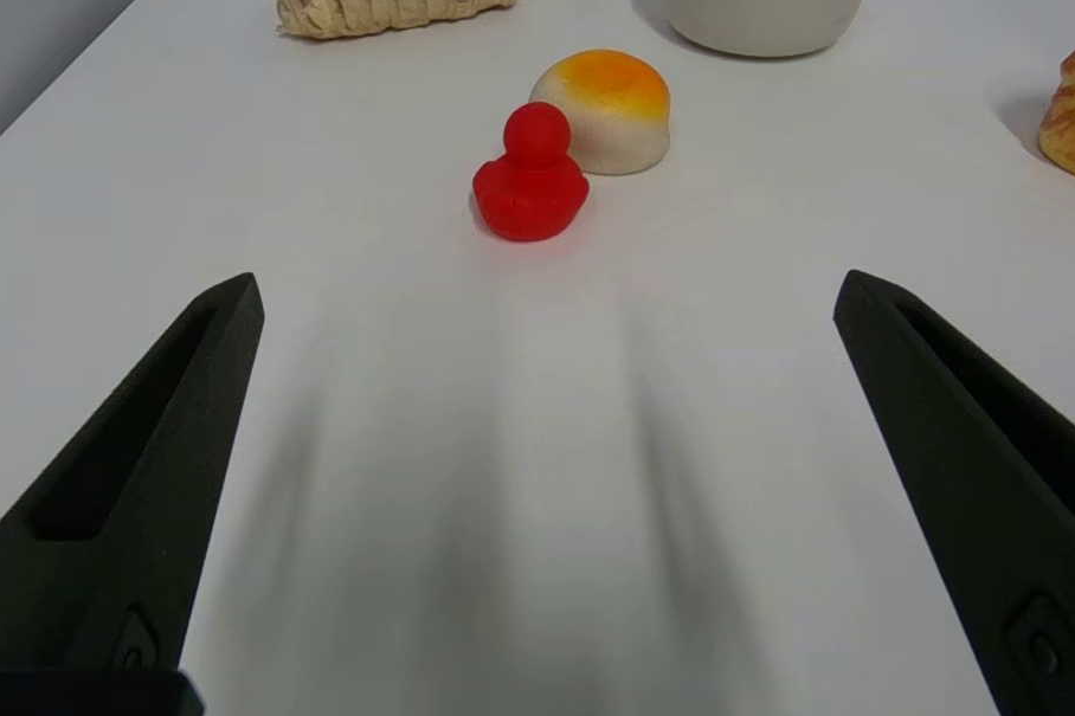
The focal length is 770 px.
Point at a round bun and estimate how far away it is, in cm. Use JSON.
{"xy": [609, 91], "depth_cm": 31.8}
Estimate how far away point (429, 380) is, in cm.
24.9
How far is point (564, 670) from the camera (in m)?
0.18
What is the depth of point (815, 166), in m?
0.34
